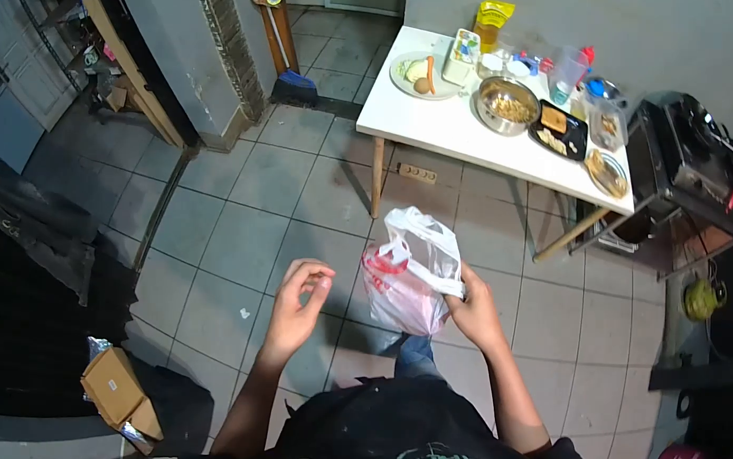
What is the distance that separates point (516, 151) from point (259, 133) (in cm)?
145.0

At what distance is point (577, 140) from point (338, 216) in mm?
1134

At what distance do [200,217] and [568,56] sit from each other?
188.6 cm

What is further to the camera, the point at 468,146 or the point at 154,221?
the point at 154,221

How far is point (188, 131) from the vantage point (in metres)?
1.665

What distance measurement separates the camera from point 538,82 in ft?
3.443

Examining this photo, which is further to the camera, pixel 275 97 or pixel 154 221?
pixel 275 97

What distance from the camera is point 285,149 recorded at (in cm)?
176.7

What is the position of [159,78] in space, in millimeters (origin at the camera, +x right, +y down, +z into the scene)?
(-1027, -717, 1233)

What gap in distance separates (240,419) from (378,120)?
0.850 metres

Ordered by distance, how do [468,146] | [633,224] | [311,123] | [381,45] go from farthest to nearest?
[381,45], [311,123], [633,224], [468,146]

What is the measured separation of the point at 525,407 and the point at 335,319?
44.17 inches

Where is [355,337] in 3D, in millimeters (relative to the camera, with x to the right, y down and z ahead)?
(-53, 480, 1396)

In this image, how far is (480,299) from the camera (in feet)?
1.369

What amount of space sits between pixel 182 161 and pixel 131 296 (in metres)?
0.859

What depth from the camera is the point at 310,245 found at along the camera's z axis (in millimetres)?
1562

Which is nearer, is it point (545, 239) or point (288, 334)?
point (288, 334)

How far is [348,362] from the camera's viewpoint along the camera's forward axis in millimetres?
1360

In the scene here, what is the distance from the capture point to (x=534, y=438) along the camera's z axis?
0.340m

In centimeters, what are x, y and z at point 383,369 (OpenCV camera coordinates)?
(6.9, 61.3, 133.6)

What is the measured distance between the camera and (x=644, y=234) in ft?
4.308

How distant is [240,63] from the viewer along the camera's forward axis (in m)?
1.426

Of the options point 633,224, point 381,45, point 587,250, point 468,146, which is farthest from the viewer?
point 381,45
